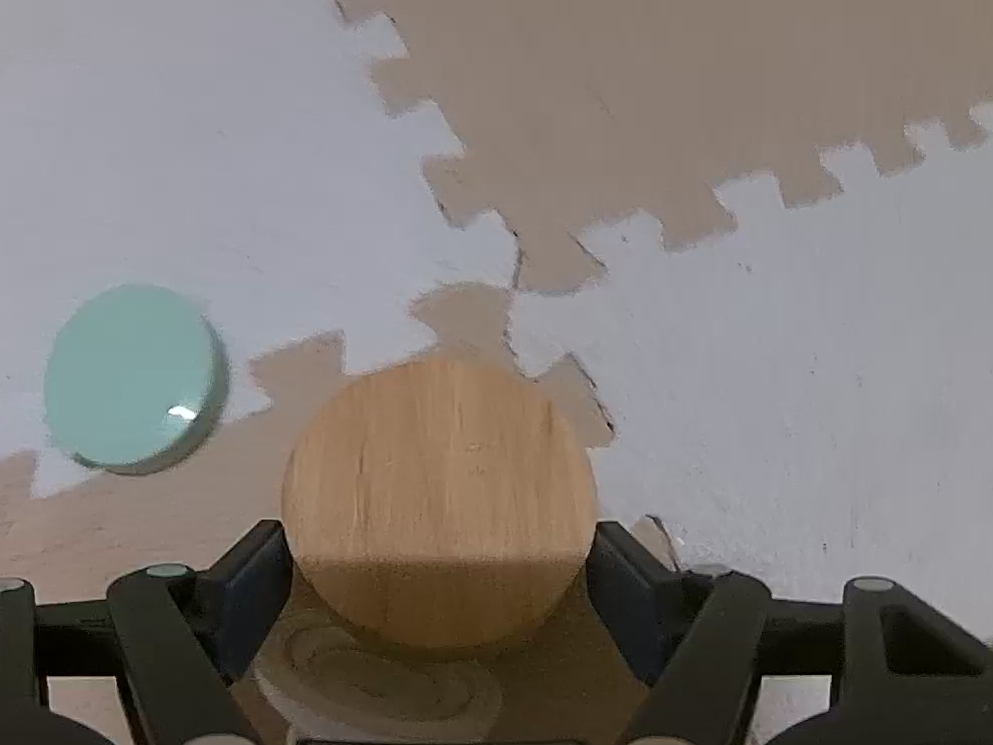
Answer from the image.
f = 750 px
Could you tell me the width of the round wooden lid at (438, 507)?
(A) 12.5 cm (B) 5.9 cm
B
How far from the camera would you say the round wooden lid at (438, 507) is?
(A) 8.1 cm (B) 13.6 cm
B
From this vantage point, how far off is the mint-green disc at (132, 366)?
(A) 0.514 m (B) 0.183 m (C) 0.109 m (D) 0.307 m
B
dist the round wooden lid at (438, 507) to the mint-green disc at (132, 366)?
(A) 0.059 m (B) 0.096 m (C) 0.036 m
B
